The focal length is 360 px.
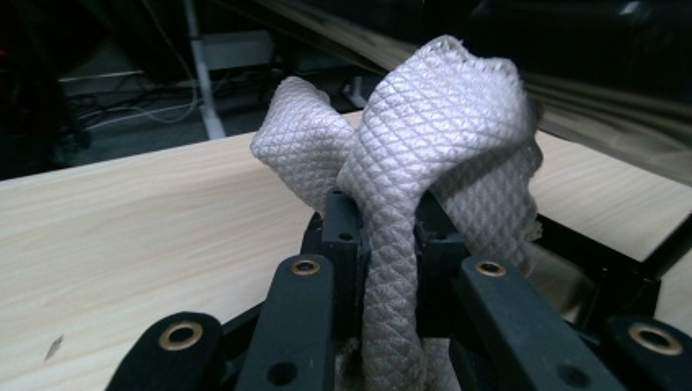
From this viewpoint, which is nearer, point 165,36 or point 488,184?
point 488,184

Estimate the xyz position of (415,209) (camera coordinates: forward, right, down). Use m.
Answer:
(0.090, 0.018, 0.003)

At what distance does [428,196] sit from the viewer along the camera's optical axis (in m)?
0.098

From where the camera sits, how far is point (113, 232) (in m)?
0.313

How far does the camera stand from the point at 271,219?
0.337 m

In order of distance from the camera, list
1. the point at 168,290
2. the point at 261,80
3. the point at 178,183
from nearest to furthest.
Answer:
the point at 168,290 < the point at 178,183 < the point at 261,80

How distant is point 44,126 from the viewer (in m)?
1.399

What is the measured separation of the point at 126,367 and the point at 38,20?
2.080 meters

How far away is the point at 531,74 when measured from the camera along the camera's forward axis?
0.326 ft

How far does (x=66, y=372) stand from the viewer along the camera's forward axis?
223mm

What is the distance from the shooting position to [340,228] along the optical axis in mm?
83

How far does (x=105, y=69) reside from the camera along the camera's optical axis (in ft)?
5.870

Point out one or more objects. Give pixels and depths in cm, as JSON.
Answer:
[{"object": "white quilted cloth", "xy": [408, 163], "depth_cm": 8.8}]

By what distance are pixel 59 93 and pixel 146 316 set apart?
1268mm

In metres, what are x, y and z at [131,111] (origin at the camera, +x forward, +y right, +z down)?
(1.730, -1.054, -0.416)

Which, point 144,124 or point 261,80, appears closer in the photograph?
point 144,124

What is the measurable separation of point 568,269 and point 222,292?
0.970 ft

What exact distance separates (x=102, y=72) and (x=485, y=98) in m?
2.210
